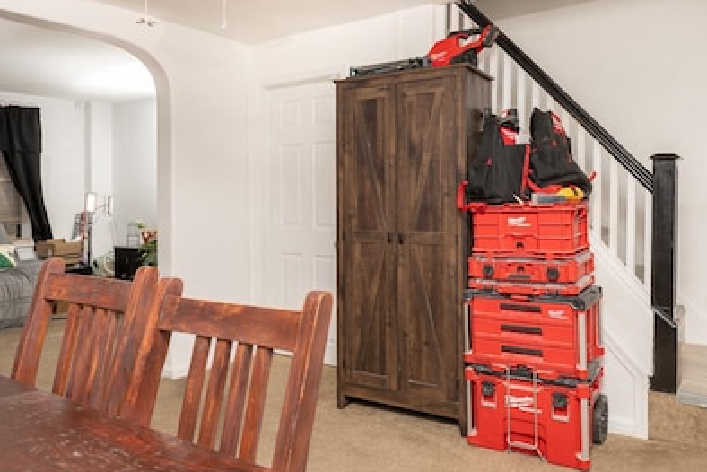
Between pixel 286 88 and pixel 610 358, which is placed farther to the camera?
pixel 286 88

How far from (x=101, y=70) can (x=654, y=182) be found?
5.26 meters

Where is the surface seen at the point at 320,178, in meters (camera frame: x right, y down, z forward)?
(-0.23, -0.43, 3.95)

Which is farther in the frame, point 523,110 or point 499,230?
point 523,110

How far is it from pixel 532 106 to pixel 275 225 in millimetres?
2144

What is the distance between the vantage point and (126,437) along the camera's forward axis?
3.32 ft

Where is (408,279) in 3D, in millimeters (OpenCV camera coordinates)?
(308, 228, 2953)

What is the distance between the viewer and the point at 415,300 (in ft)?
9.66

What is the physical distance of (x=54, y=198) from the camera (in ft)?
23.6

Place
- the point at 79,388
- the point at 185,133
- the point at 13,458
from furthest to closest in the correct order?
the point at 185,133 > the point at 79,388 > the point at 13,458

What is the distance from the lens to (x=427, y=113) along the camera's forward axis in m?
2.80

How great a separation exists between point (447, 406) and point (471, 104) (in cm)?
161

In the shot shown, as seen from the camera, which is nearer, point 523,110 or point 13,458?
point 13,458

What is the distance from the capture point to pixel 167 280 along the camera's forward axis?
1235mm

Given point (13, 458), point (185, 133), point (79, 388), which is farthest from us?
point (185, 133)

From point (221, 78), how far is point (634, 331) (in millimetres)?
3269

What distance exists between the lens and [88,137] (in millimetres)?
7315

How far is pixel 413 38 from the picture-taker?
11.0 feet

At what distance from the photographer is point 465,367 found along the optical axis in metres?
2.76

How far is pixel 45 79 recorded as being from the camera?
5962 mm

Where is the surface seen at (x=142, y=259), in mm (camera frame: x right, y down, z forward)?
(-2151, 216, 5757)

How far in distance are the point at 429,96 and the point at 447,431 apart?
1.77m

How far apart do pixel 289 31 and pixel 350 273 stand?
1.90 metres
